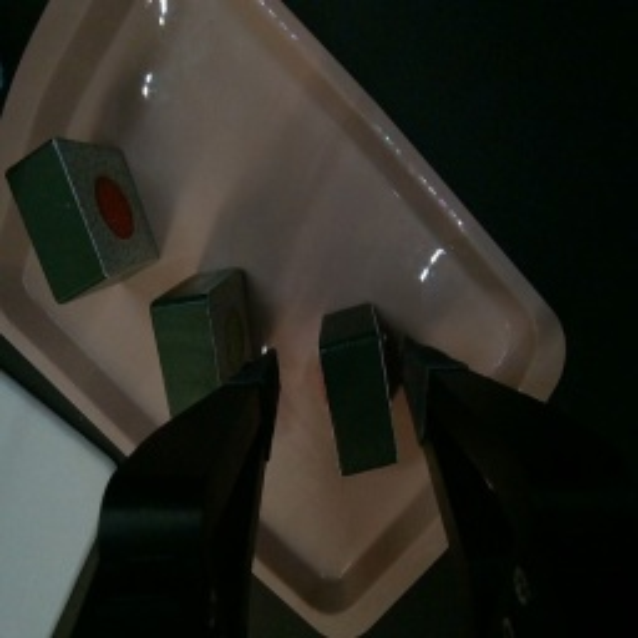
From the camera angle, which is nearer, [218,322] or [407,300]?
[218,322]

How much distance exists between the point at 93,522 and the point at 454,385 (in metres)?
0.179

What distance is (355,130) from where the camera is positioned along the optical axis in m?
0.149

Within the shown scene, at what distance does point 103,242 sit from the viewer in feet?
0.426

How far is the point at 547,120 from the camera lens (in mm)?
147

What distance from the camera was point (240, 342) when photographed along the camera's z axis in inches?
6.03

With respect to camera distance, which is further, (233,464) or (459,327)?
(459,327)

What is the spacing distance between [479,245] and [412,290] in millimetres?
29

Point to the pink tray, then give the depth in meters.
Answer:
[474, 262], 0.154 meters

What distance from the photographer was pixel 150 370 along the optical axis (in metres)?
0.175

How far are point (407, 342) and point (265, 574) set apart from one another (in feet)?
0.356

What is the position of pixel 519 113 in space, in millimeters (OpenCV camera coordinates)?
(75, -59, 147)

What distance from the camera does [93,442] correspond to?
7.21 inches

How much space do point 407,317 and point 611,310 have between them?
0.270 ft

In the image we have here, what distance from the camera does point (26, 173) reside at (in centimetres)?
12.3

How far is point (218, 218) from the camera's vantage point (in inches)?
6.34

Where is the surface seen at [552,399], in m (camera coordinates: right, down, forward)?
(0.098, 0.026, 0.164)

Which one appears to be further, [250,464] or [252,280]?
[252,280]
